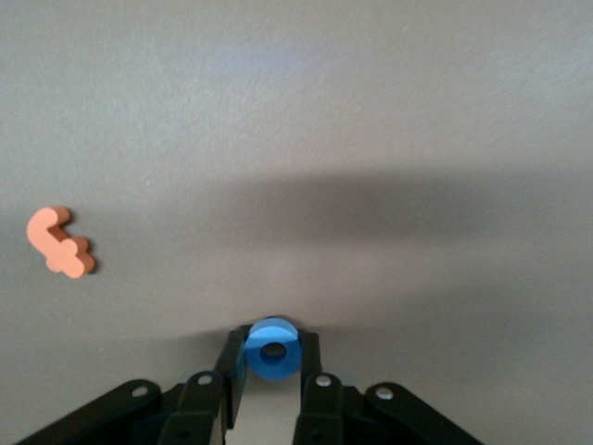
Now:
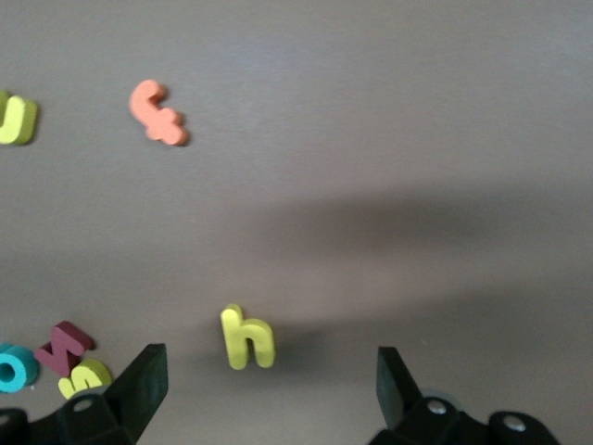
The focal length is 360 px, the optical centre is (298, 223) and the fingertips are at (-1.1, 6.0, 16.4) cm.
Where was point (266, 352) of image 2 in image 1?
out of view
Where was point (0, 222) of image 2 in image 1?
out of view
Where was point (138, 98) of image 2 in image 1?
[36, 227]
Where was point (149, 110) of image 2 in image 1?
[49, 240]
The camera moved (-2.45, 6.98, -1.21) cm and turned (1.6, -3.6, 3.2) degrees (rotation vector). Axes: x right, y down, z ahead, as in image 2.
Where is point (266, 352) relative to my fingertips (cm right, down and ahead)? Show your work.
In image 1: out of view, so can't triangulate
Depth by eye ≈ 18.3 cm
Right of the camera = (x − centre x) × depth ÷ focal length = (266 − 298) × 18.3 ÷ 360 = -1.6 cm
Down from the camera = (y − centre y) × depth ÷ focal length = (352 − 223) × 18.3 ÷ 360 = 6.6 cm
Offset = (right, down, depth) − fingertips = (-1.6, 6.6, 18.3) − (-1.1, 6.0, 16.4) = (-0.5, 0.6, 1.9) cm
Would closing now pinch that exact spot? no
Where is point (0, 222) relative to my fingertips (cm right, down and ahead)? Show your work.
In image 1: out of view, so can't triangulate
Depth by eye ≈ 19.0 cm
Right of the camera ≈ -16.0 cm
Down from the camera ≈ -0.1 cm
Offset = (right, down, depth) − fingertips = (-16.0, -0.1, 19.0) − (-1.1, 6.0, 16.4) = (-14.9, -6.1, 2.6) cm
Would closing now pinch that exact spot? no
